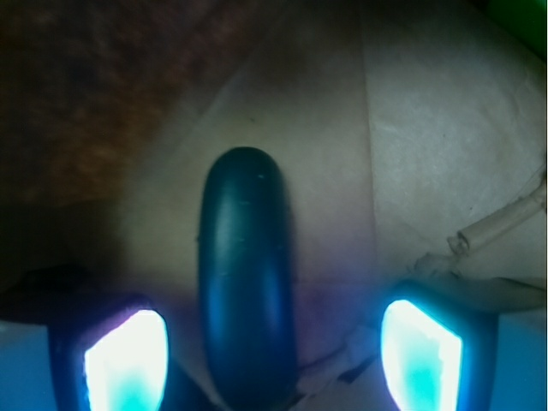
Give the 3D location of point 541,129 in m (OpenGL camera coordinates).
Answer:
(0.075, 0.021, -0.067)

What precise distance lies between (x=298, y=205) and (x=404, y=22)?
0.061 metres

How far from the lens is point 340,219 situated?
83mm

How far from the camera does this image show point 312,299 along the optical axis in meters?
0.085

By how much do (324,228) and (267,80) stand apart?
49 millimetres

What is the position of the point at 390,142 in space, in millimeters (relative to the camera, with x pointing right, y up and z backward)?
(37, 19, -79)

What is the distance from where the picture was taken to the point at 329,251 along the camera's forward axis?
0.084m

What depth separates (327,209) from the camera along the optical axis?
0.084m

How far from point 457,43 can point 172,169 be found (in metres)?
0.094

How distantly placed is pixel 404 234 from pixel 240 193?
48 millimetres

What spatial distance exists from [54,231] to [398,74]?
4.92 inches

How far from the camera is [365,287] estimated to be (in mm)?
81

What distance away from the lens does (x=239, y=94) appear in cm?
8.9

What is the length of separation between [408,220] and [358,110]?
3.5 centimetres

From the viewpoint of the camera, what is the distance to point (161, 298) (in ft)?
0.304

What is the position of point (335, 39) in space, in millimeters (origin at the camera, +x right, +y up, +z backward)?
(22, 50, -81)

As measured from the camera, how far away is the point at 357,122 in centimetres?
8.1

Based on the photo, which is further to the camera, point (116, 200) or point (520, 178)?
point (116, 200)

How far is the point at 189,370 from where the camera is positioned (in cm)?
9.1
